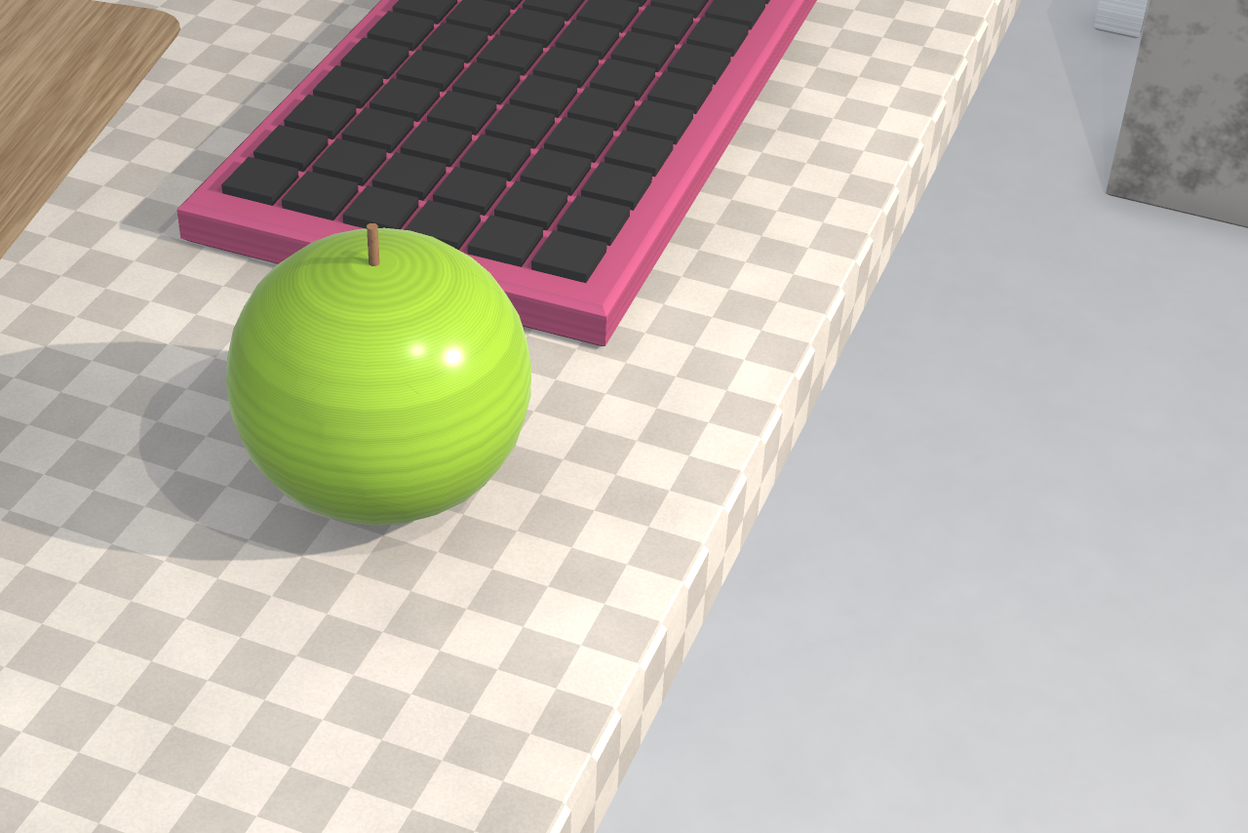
<question>What's farther from the viewpoint: the spot at <235, 141> or the spot at <352, 338>?</question>
<answer>spot at <235, 141></answer>
<question>Looking at this photo, what's the depth of the spot at <1153, 832>? (in m) Roughly is fine.</question>
<answer>1.32</answer>
<question>Depth reading at the spot at <540, 147>? (in m) Roughly is fine.</question>
<answer>0.59</answer>
<question>Give the depth of the spot at <37, 452> relative to the camera. (in m) Roughly is fine.</question>
<answer>0.50</answer>
<question>What's the depth to the spot at <623, 286>? (in m) Roughly is fine.</question>
<answer>0.54</answer>
<question>Distance of the spot at <1021, 776> from the lens? (in m) Roughly is fine.</question>
<answer>1.36</answer>
<question>Find the real distance, not the image one, between the spot at <540, 147> and the spot at <1153, 832>. (in m) Roughly is fine.</question>
<answer>0.90</answer>
